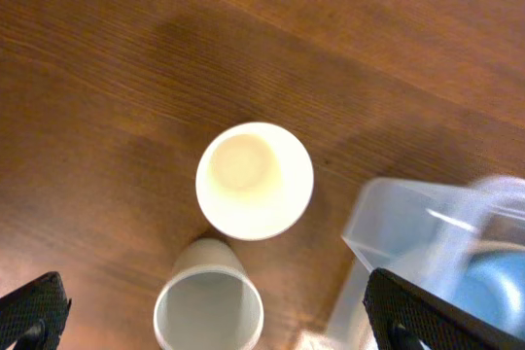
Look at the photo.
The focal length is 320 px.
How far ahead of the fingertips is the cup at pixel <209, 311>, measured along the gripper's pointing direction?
Still 12.3 centimetres.
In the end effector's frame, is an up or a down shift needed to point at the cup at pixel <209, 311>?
You'd move down.
